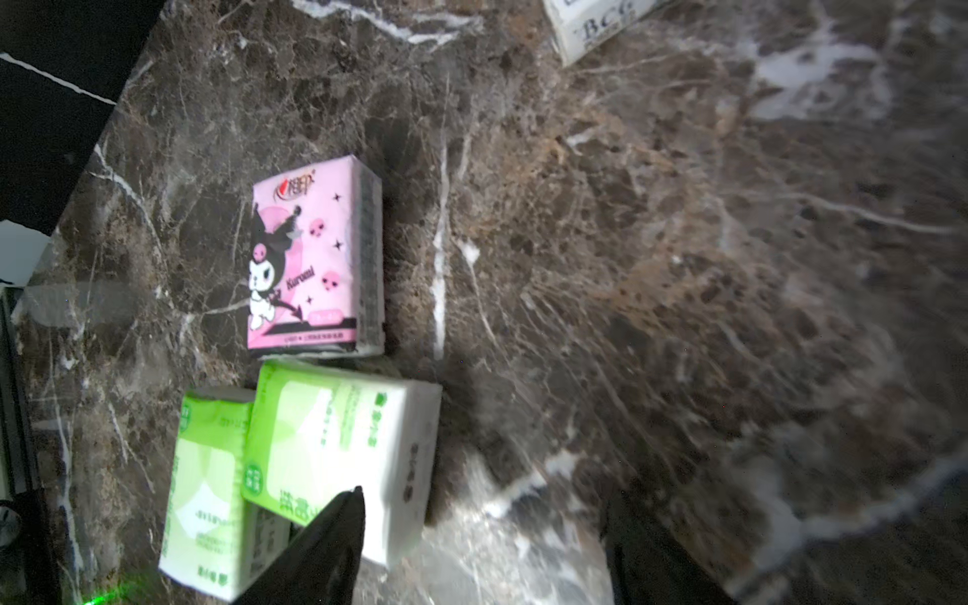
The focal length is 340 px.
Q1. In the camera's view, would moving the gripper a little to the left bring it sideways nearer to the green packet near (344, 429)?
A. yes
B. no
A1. A.

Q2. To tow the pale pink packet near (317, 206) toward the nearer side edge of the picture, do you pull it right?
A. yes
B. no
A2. B.

